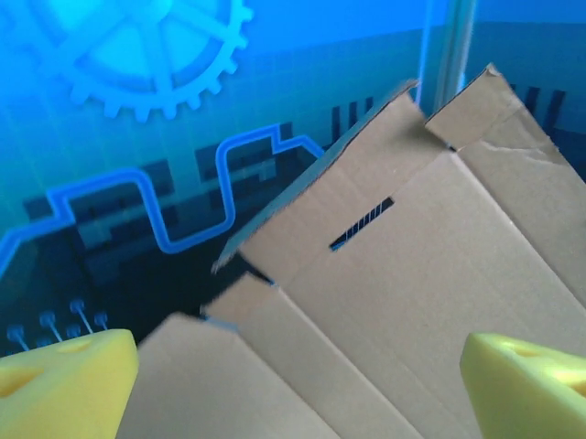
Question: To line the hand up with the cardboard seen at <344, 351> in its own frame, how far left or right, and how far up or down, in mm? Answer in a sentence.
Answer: The sideways and vertical offset from the gripper's axis to the cardboard seen at <344, 351> is 35mm right and 135mm down.

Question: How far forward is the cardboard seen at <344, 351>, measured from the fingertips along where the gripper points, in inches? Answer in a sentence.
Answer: The axial distance from the jaws to the cardboard seen at <344, 351> is 4.9in.

